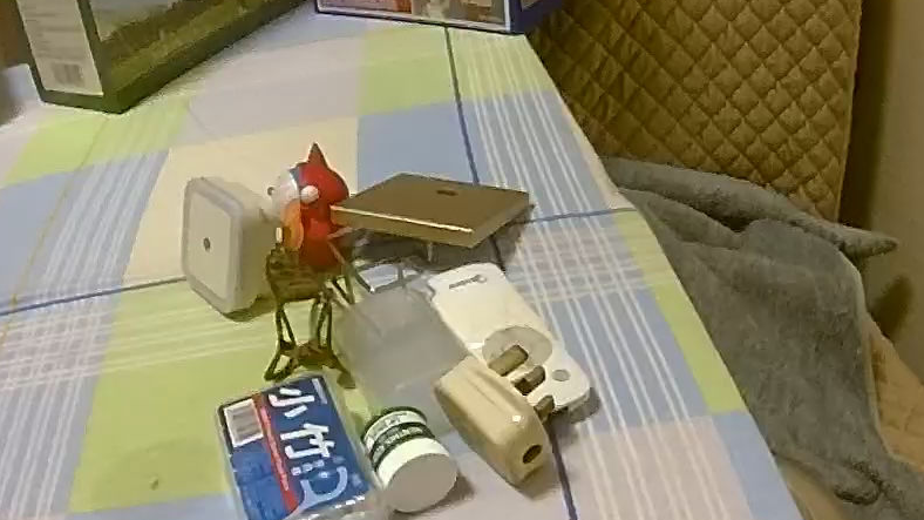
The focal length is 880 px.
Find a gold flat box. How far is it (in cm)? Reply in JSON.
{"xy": [433, 211], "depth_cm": 47.8}
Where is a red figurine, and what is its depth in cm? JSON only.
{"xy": [312, 211], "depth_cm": 47.9}
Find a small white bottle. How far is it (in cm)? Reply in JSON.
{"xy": [409, 458], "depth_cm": 34.3}
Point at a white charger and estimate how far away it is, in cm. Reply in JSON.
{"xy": [497, 311], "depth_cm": 42.8}
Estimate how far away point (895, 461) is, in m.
0.686
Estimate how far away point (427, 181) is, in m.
0.534
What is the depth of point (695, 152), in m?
0.922
